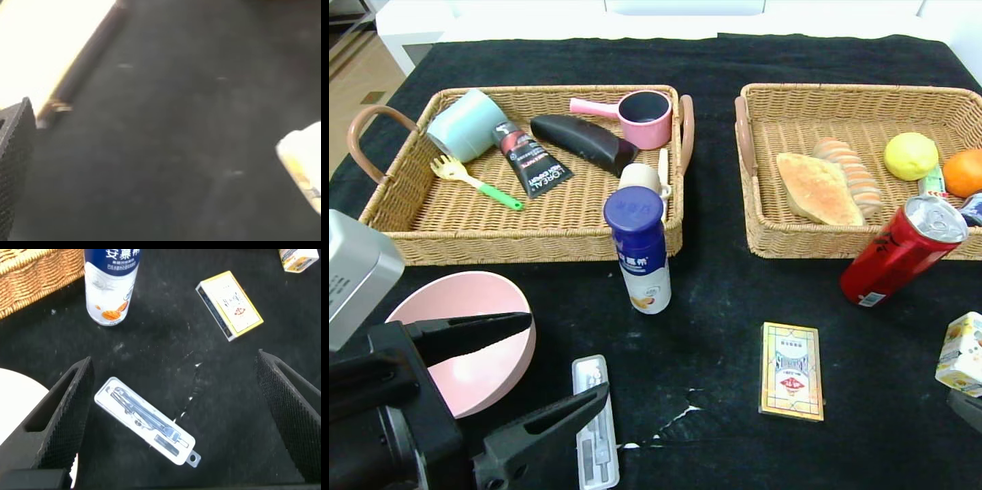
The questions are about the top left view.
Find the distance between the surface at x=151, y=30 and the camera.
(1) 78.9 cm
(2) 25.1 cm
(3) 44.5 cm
(2)
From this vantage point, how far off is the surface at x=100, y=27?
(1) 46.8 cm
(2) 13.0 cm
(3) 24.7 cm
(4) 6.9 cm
(3)
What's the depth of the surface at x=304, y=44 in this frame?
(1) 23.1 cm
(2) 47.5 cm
(1)
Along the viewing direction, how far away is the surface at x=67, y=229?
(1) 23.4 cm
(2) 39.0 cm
(1)
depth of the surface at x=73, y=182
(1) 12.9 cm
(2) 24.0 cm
(2)
